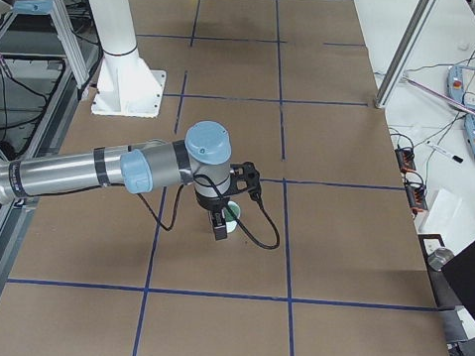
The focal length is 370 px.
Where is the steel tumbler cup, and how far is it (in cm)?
(438, 258), 108.4 cm
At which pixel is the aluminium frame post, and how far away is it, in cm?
(419, 29), 115.2 cm
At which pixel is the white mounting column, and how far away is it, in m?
(124, 84), 1.359 m
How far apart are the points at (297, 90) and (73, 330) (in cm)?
118.1
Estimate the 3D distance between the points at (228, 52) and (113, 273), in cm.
110.2
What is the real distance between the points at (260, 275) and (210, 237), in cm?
18.6
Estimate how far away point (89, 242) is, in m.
1.105
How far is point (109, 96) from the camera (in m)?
1.450
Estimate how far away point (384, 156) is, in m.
1.301
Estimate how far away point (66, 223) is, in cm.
114.6
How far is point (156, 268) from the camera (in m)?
1.059
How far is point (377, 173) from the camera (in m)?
1.259
